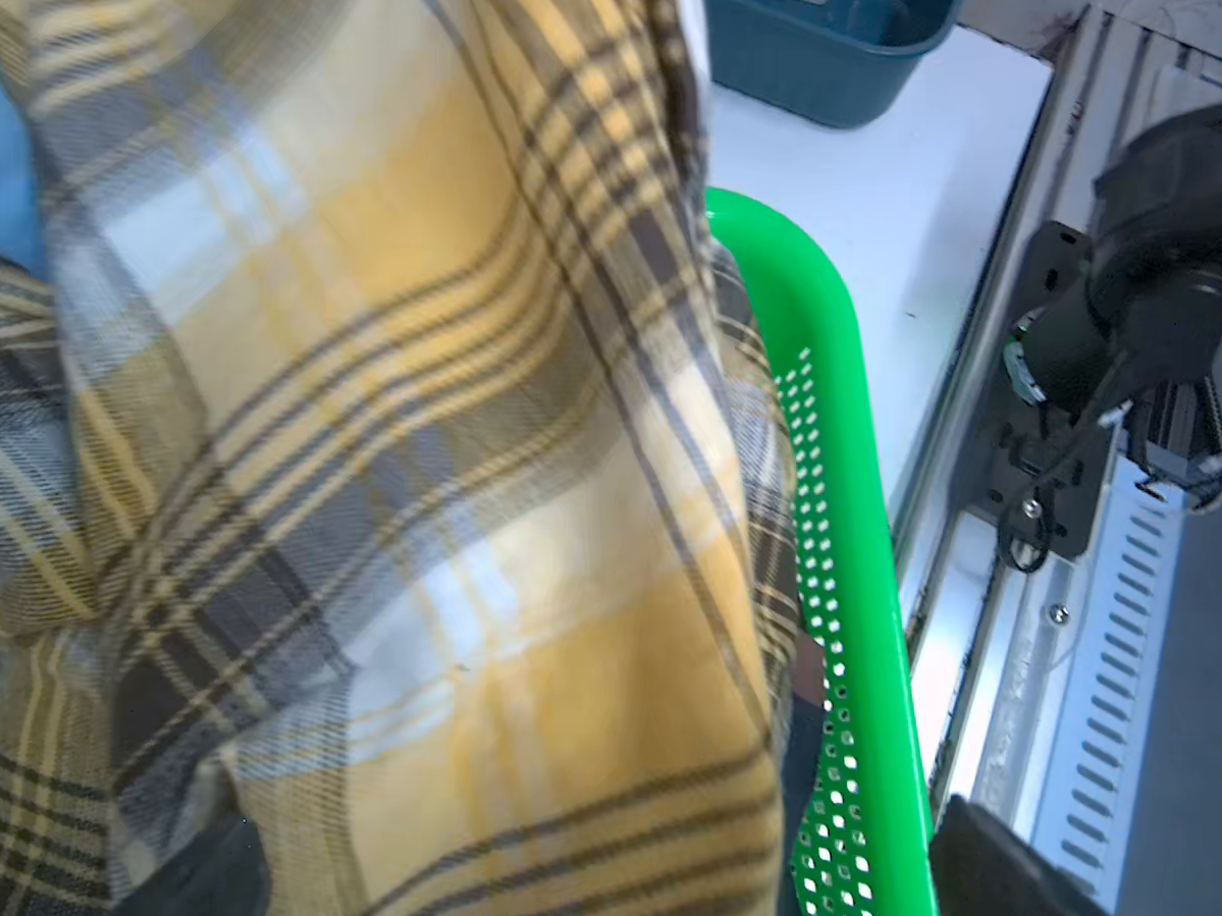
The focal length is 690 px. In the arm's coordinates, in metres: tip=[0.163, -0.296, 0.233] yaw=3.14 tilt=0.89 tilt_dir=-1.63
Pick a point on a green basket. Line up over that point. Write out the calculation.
Green basket: at (864, 886)
Where the gripper would land: (574, 803)
Gap right in the picture ≈ 0.094 m
Gap up in the picture ≈ -0.023 m
Picture right, in the arm's axes = (cos(yaw), sin(yaw)) = (cos(3.14), sin(3.14)) = (-1.000, 0.002)
Picture up, in the arm's axes = (-sin(yaw), cos(yaw)) = (-0.002, -1.000)
Move = gap right × picture right + gap up × picture up = 0.094 × (-1.000, 0.002) + (-0.023) × (-0.002, -1.000) = (-0.094, 0.023) m
Target = tip + move = (0.163, -0.296) + (-0.094, 0.023) = (0.069, -0.273) m
Distance to move = √((-0.094)² + 0.023²) = 0.097 m
Lined up before moving (within 0.02 m)? 0.097 ≥ 0.02, so no
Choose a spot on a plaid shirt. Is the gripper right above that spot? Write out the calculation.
Plaid shirt: at (341, 483)
Where the gripper would land: (574, 803)
Gap right in the picture ≈ -0.050 m
Gap up in the picture ≈ 0.058 m
Picture right, in the arm's axes = (cos(yaw), sin(yaw)) = (cos(3.14), sin(3.14)) = (-1.000, 0.002)
Picture up, in the arm's axes = (-sin(yaw), cos(yaw)) = (-0.002, -1.000)
Move = gap right × picture right + gap up × picture up = -0.050 × (-1.000, 0.002) + 0.058 × (-0.002, -1.000) = (0.050, -0.058) m
Target = tip + move = (0.163, -0.296) + (0.050, -0.058) = (0.213, -0.354) m
Distance to move = √(0.050² + (-0.058)²) = 0.077 m
Lined up (within 0.02 m)? 0.077 ≥ 0.02, so no
